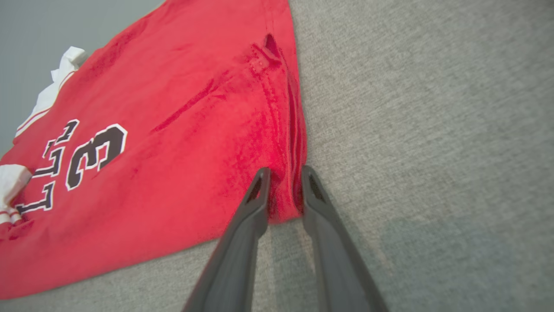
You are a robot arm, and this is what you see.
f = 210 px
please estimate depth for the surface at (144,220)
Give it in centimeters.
Looks like 12.5 centimeters.

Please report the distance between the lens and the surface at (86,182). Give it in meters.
0.152 meters, roughly.

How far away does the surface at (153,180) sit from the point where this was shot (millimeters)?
The depth is 130 millimeters.

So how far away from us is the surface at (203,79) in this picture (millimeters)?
It's 136 millimeters away.

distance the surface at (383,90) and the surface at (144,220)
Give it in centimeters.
Straight line: 14.9 centimeters.

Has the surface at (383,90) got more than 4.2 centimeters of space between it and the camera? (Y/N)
Y

